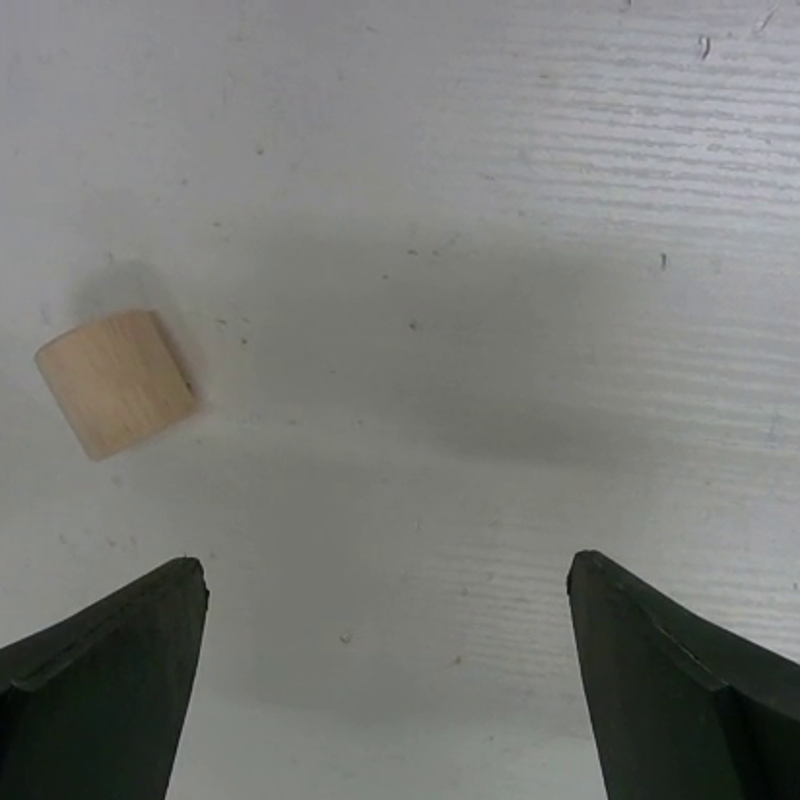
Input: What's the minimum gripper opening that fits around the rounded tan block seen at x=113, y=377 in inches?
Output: 1.1 in
